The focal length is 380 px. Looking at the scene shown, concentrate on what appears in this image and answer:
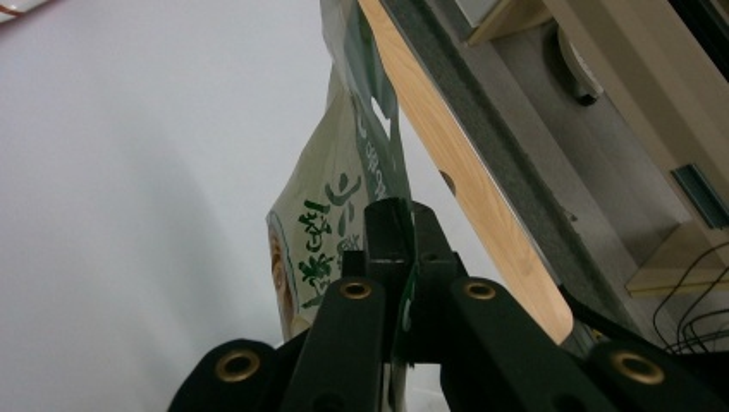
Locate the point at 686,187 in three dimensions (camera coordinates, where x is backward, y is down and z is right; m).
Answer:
(-1.126, -0.053, 0.982)

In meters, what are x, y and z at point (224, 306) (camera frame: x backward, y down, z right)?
(-0.323, 0.088, -0.121)

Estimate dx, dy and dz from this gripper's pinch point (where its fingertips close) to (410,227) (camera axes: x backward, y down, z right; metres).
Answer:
(0.024, -0.001, 0.002)

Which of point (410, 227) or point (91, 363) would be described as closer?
point (410, 227)

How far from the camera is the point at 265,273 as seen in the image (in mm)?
344

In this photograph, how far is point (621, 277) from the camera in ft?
4.61

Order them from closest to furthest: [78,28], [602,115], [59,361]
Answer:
1. [59,361]
2. [78,28]
3. [602,115]

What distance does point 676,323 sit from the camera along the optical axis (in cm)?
132.7

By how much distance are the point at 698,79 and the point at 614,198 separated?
635mm

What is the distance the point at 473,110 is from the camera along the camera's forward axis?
1.41m

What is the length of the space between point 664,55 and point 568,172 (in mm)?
533

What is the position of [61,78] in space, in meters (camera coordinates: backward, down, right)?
(-0.333, -0.115, -0.272)

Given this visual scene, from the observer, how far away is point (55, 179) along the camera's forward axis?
0.31m

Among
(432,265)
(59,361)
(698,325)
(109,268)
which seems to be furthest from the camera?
(698,325)

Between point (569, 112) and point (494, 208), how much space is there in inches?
54.63

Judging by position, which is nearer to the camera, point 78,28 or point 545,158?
point 78,28

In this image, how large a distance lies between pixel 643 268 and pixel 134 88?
5.681ft

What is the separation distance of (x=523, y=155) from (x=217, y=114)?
1296 millimetres

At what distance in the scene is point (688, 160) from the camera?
1.10m

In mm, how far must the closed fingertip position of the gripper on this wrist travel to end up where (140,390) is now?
281

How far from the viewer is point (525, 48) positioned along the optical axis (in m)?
1.65

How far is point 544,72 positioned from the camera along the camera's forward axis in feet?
5.38

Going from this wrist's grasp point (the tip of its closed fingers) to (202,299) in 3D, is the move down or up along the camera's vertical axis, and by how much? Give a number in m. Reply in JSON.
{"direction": "down", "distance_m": 0.074}

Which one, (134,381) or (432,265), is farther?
(134,381)

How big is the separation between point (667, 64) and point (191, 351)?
1.34m

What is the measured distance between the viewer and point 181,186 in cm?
34.2

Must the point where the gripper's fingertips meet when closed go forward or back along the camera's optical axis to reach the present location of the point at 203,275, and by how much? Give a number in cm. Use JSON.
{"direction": "forward", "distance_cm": 21.2}
